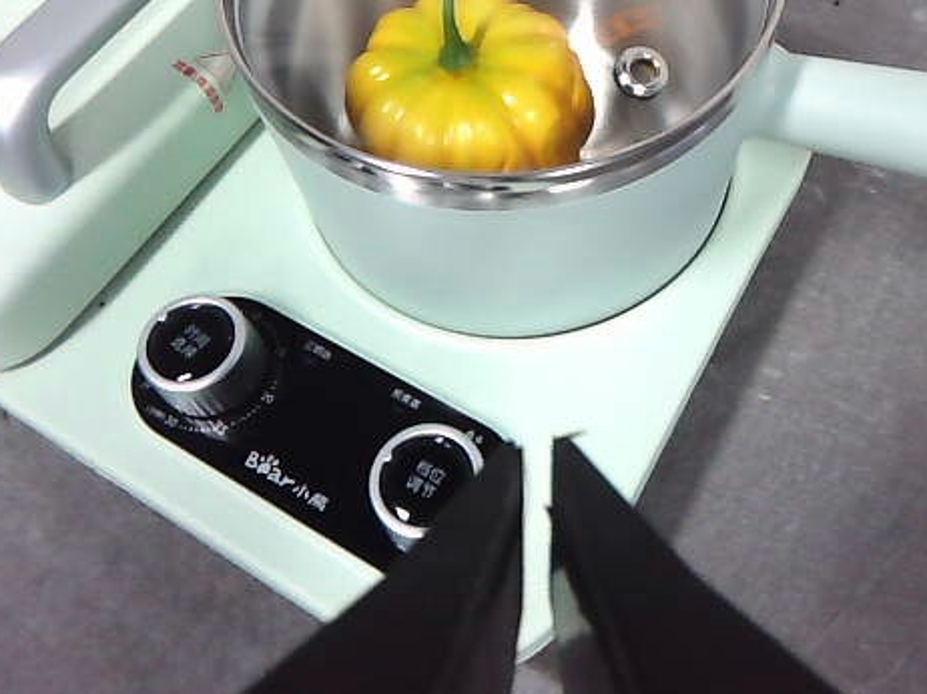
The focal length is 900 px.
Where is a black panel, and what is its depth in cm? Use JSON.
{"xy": [307, 448], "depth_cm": 27.4}
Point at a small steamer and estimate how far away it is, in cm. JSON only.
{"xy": [518, 237], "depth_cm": 23.6}
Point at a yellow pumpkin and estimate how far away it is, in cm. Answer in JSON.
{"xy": [470, 81], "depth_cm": 28.0}
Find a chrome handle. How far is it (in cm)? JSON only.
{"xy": [67, 57], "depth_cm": 26.8}
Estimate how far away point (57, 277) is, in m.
0.285
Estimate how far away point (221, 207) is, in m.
0.321
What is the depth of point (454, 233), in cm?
23.6
